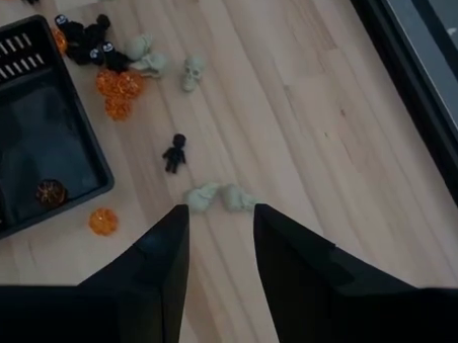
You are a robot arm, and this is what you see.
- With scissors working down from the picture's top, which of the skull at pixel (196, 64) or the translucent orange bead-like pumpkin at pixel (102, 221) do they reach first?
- The skull
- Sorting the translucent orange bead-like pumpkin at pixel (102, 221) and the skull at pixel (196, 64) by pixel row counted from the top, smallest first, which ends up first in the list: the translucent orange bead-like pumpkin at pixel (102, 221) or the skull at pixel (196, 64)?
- The skull
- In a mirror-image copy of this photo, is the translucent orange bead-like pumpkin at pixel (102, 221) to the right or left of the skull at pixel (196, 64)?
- Right
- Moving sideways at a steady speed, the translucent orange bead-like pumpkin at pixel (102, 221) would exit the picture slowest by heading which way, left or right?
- Right
